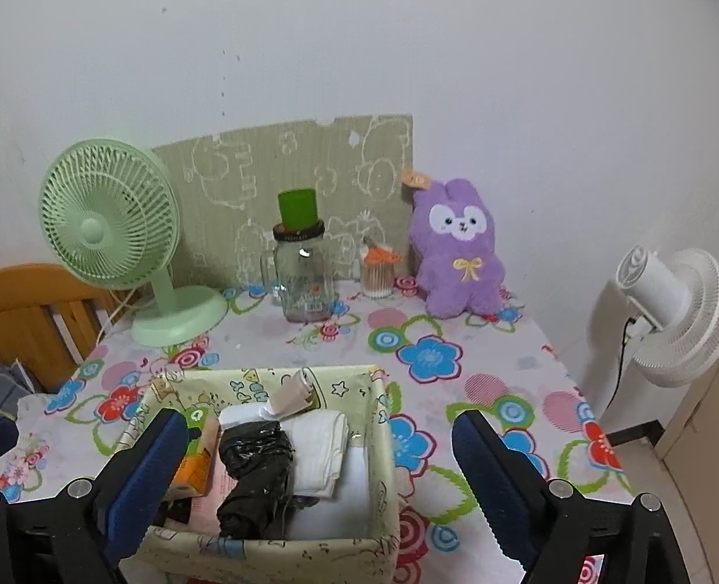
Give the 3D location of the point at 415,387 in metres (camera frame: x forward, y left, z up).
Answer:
(0.388, -0.064, -0.106)

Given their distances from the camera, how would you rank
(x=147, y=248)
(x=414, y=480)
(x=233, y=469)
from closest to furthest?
(x=233, y=469), (x=414, y=480), (x=147, y=248)

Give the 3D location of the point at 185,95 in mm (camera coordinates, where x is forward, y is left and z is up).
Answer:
(477, 275, 333)

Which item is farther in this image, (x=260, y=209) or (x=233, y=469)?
(x=260, y=209)

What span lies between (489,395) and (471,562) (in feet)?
0.637

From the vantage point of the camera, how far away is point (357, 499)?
0.259m

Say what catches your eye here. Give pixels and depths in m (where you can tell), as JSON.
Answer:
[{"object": "table", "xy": [497, 359], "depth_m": 0.420}, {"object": "fabric basket", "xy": [381, 545], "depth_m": 0.148}, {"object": "purple plush bunny", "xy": [459, 249], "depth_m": 0.497}, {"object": "white floor fan", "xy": [683, 313]}]

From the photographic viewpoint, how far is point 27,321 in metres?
0.612

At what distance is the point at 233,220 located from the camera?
58.7 cm

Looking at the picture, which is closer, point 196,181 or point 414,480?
point 414,480

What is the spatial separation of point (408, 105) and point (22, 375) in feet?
3.736

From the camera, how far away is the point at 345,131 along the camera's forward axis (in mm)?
530

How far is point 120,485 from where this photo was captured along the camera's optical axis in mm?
62

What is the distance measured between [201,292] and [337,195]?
285mm

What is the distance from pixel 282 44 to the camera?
45.4cm

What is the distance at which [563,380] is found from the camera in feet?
1.241

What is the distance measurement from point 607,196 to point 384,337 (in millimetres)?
548

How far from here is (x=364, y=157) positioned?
0.551 metres
